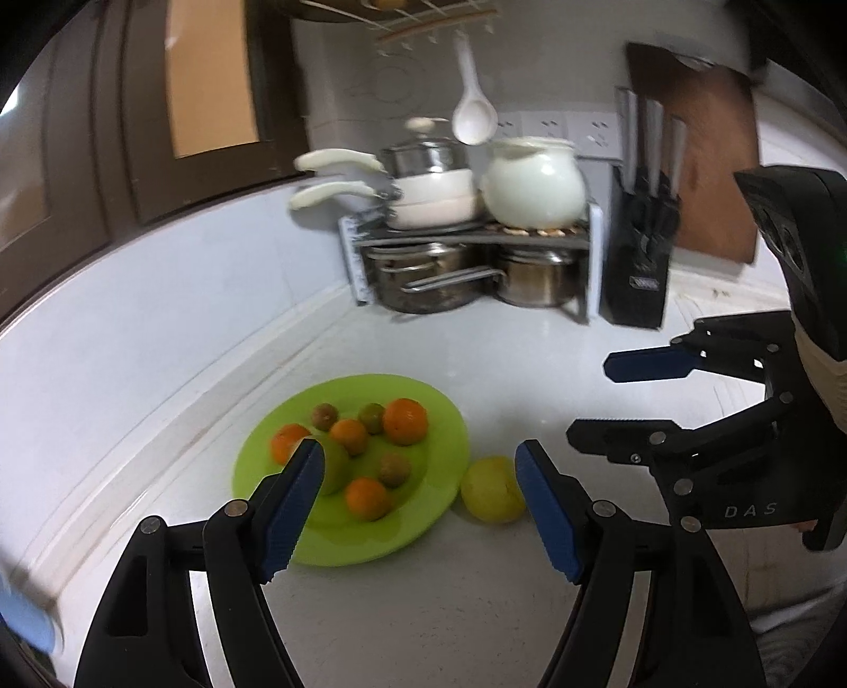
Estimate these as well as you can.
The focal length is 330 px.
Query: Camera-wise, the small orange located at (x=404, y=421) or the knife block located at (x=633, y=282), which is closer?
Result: The small orange
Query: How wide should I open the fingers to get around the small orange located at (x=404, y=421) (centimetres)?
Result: 3.9 cm
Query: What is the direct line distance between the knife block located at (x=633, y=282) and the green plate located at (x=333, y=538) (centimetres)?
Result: 46.6 cm
